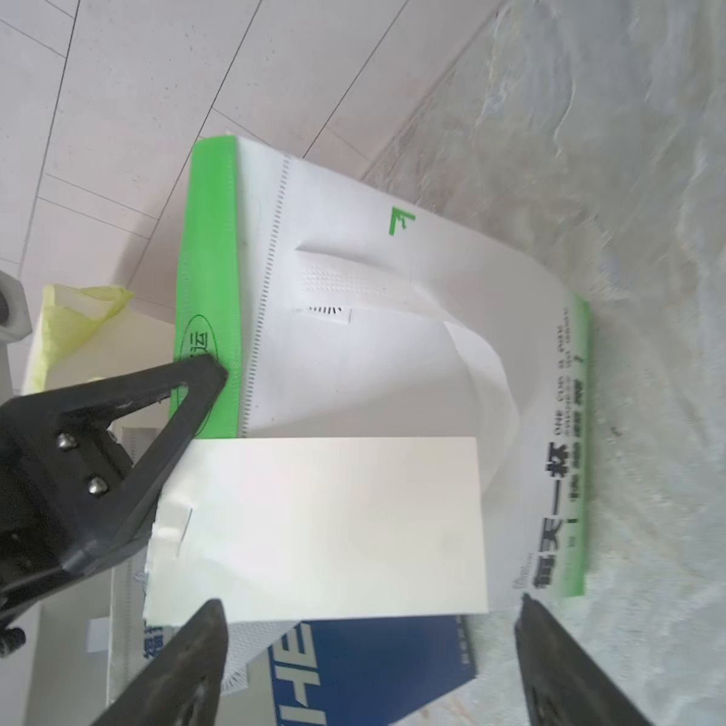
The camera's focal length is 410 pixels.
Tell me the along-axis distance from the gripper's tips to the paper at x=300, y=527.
2.7 in.
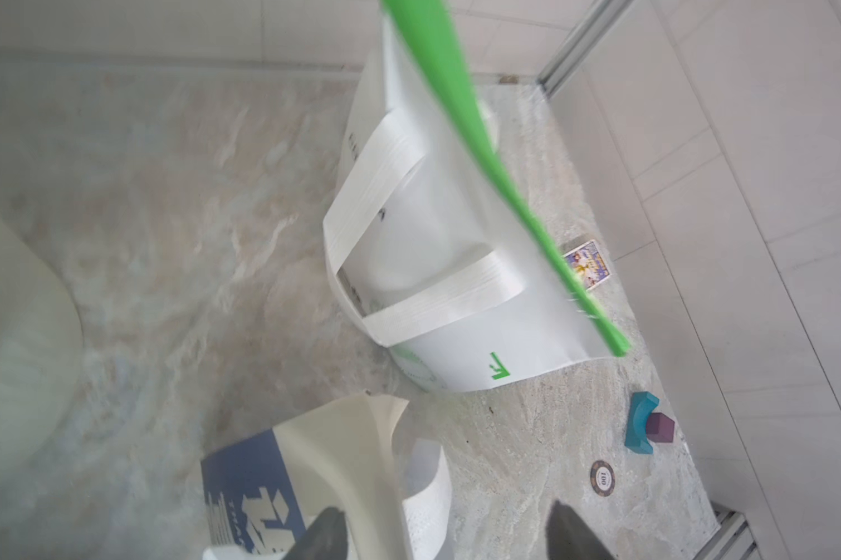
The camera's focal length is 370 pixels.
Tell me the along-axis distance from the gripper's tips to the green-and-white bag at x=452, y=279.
5.5 in.
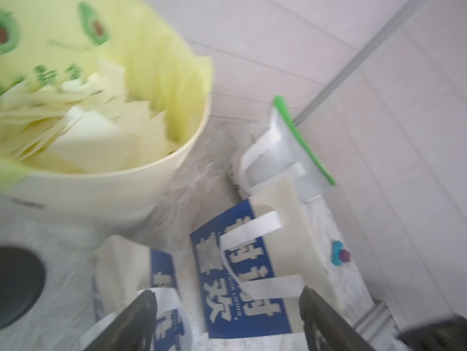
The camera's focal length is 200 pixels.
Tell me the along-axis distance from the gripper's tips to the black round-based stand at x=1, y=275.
5.3 in.
